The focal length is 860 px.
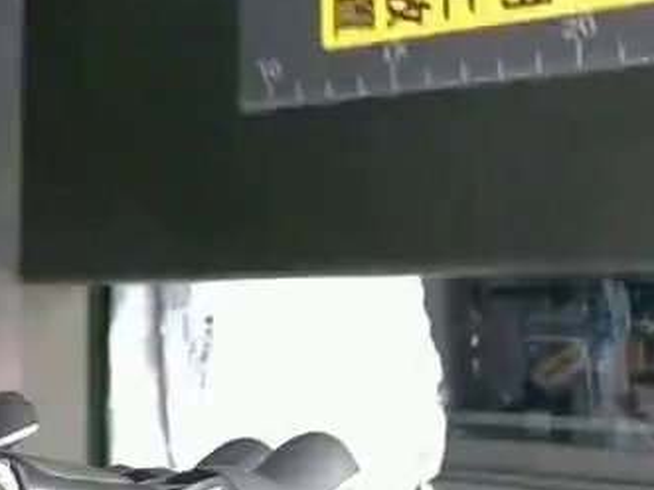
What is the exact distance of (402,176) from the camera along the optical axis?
0.243 m

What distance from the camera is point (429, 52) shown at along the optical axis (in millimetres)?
242

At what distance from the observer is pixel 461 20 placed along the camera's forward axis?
0.786 ft

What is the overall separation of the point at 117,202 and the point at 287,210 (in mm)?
60

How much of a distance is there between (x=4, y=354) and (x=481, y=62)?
0.588 feet

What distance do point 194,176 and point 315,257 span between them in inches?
1.85

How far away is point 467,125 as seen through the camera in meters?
0.238

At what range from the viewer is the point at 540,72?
0.761ft

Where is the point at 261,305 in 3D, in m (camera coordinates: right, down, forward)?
(-0.031, 0.027, 0.391)

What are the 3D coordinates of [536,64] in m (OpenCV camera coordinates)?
(0.051, -0.046, 0.233)

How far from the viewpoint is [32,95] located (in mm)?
290

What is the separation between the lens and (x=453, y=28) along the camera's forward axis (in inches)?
9.44

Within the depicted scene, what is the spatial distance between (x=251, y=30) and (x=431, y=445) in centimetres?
34.4

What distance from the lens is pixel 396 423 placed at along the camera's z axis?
0.500m

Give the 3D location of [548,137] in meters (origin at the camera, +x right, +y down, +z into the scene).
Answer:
(0.054, -0.027, 0.231)

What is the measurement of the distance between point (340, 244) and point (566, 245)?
0.189 feet

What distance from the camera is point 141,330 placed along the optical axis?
14.63 inches

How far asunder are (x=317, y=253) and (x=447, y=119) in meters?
0.051
